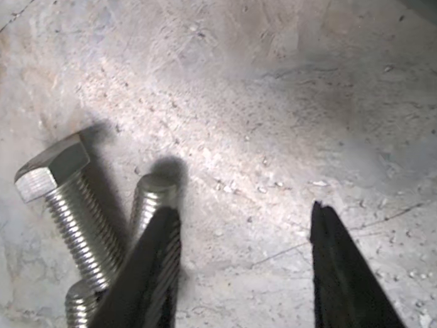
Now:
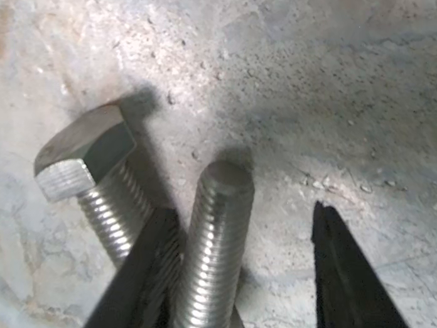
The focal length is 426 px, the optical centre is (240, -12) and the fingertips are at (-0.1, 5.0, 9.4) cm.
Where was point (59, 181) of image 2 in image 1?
[31, 185]
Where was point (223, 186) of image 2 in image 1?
[153, 187]
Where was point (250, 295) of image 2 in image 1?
[182, 287]
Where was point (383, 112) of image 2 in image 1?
[269, 128]
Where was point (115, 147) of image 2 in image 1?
[73, 160]
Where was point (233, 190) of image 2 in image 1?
[159, 189]
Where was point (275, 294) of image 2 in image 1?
[201, 284]
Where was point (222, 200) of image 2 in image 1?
[152, 199]
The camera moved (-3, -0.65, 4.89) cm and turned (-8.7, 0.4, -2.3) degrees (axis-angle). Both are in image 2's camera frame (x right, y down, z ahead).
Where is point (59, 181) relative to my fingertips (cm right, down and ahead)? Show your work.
Same point in image 1: (31, 185)
Lens distortion: small
Without the rotation = (31, 185) rotated by (8.7, -0.4, 2.3) degrees = (33, 104)
Shift in y = 104 − 181 = -77 px
Pixels from centre = 104 − (-12) = 116 px
Depth = (focal length × move down − pixels from centre × move ahead) / shift = (426 × (-0.65) − 116 × 4.89) / (-77) = (-276.9 − 567.24) / (-77) = -844.14 / (-77) = 11.0 cm
Right of the camera ≈ -4.7 cm
Down from the camera ≈ 4.7 cm
From the fingertips = (right, down, depth) − fingertips = (-4.7, 4.7, 11.0) − (-0.1, 5.0, 9.4) = (-4.6, -0.3, 1.6) cm
Is that point where the fingertips would close? no
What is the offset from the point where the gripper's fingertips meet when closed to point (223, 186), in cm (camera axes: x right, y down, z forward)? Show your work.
Same point in image 1: (153, 187)
Lens distortion: small
Without the rotation = (153, 187) rotated by (8.7, -0.4, 2.3) degrees = (149, 110)
Shift in y = 110 − 186 = -76 px
Pixels from centre = 110 − (-12) = 122 px
Depth = (focal length × move down − pixels from centre × move ahead) / shift = (426 × (-0.65) − 122 × 4.89) / (-76) = (-276.9 − 596.58) / (-76) = -873.48 / (-76) = 11.5 cm
Right of the camera ≈ -0.5 cm
Down from the camera ≈ 5.0 cm
From the fingertips = (right, down, depth) − fingertips = (-0.5, 5.0, 11.5) − (-0.1, 5.0, 9.4) = (-0.4, 0.0, 2.1) cm
Is that point where the fingertips would close? no
